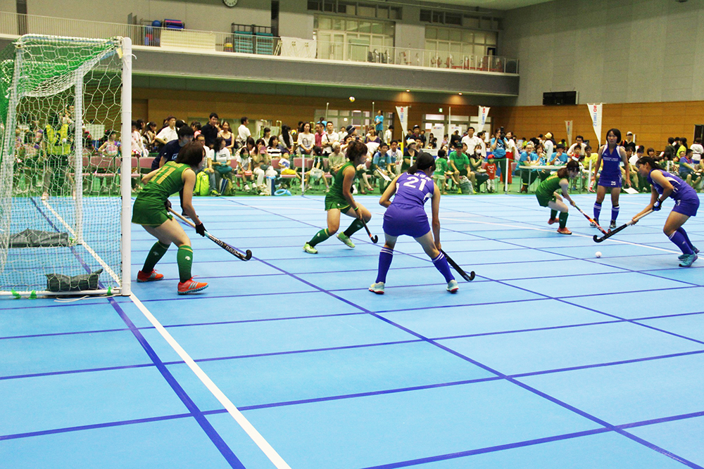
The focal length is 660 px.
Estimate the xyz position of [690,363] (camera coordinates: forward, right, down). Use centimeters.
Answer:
(488, 250, 95)

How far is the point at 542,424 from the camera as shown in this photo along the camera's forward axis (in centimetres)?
378

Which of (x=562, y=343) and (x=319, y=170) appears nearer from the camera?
(x=562, y=343)

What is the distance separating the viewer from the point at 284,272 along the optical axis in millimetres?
7984

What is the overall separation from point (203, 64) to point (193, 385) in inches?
1106

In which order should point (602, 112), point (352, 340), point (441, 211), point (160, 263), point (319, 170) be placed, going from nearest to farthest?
point (352, 340) < point (160, 263) < point (441, 211) < point (319, 170) < point (602, 112)

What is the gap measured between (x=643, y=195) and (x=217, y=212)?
15.1m

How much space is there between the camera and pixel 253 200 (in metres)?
16.7

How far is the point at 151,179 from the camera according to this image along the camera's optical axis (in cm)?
699

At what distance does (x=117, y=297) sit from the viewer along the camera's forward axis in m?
6.49

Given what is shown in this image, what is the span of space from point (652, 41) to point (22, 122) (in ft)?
102

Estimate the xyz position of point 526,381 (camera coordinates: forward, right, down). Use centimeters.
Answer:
(446, 118, 99)

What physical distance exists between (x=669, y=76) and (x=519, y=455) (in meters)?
33.1

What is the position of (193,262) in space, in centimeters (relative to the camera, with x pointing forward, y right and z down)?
(857, -206, 37)

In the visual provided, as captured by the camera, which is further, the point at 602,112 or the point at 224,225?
the point at 602,112

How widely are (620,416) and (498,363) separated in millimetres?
1066

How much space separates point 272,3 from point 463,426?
32.9 metres

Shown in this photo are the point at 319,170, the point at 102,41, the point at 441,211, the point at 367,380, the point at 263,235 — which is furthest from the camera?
the point at 319,170

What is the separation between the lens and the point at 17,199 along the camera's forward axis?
10281 millimetres

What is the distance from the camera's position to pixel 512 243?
10758mm

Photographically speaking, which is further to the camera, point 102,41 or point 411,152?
point 411,152

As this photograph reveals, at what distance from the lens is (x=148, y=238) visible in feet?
33.6

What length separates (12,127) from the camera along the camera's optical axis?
7.44 meters
